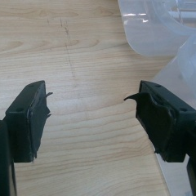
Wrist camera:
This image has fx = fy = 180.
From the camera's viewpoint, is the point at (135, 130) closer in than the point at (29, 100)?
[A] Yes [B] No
[B]
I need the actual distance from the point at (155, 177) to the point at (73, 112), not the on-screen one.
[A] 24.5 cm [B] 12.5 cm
[B]
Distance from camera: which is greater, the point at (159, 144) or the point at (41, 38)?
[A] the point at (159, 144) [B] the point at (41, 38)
[B]
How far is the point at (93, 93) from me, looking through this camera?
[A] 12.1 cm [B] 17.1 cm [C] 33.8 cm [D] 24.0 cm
[D]
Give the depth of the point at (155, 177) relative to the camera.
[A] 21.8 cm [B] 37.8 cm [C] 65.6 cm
[A]
